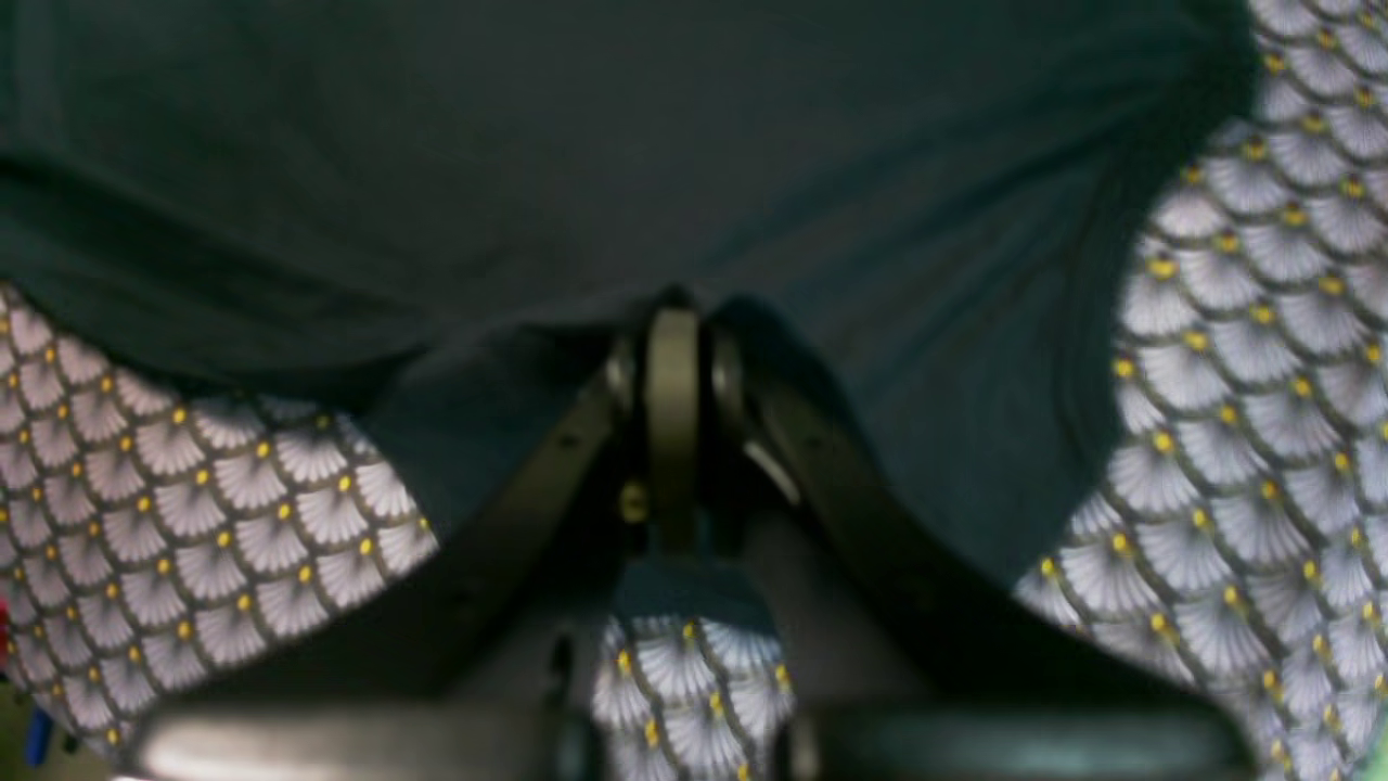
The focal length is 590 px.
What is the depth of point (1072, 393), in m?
0.221
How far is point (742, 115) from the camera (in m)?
0.233
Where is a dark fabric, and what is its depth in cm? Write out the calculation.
Position in the image: (354, 202)
Endpoints: (23, 290), (1115, 290)
Size in pixels = 1115 - 23 = 1092 px
Actual size ≈ 44.9 cm
Depth = focal length · actual size / size in pixels = 590 · 44.9 / 1092 = 24.3 cm
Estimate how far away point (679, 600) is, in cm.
22.0
